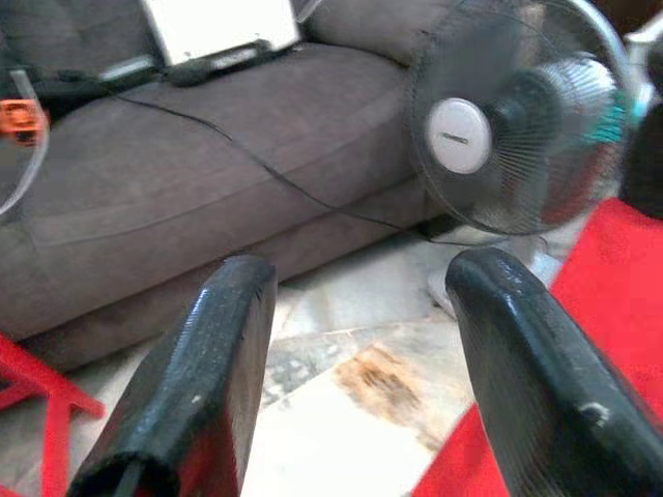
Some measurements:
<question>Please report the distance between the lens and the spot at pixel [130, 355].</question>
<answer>Around 34.2 in.</answer>
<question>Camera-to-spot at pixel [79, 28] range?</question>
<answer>Around 34.9 in.</answer>
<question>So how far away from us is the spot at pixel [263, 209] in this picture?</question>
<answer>Around 27.7 in.</answer>
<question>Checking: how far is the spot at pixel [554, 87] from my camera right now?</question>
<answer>Around 18.8 in.</answer>
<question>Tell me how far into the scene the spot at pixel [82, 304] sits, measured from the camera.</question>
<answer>Around 26.2 in.</answer>
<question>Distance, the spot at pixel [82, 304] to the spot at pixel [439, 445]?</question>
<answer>Around 23.8 in.</answer>
